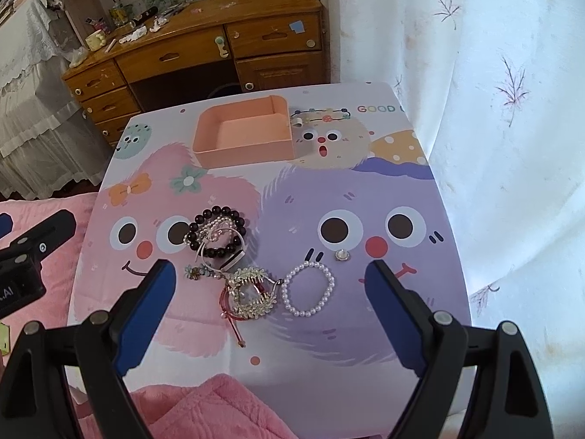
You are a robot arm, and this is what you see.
* **the empty pink tray width, estimated:** 19cm
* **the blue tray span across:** blue tray not visible
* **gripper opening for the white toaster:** not in frame
